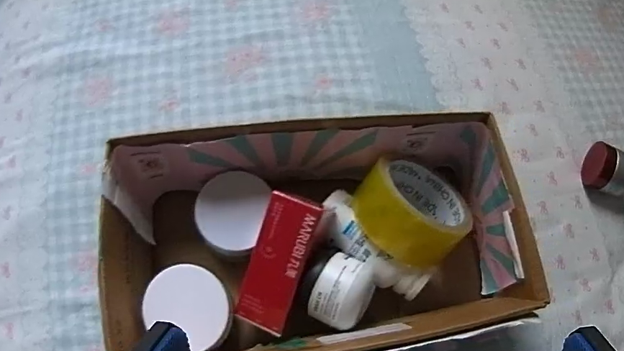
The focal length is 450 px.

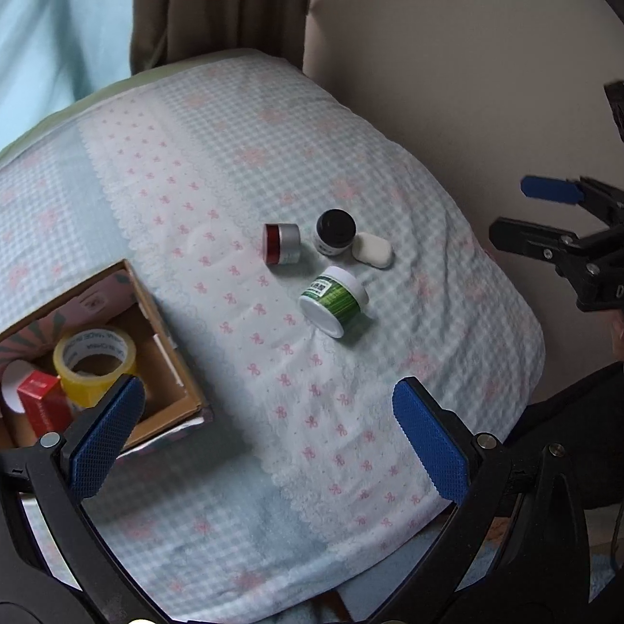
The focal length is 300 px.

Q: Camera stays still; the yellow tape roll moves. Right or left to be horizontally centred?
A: right
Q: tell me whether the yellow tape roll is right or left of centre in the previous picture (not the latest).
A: right
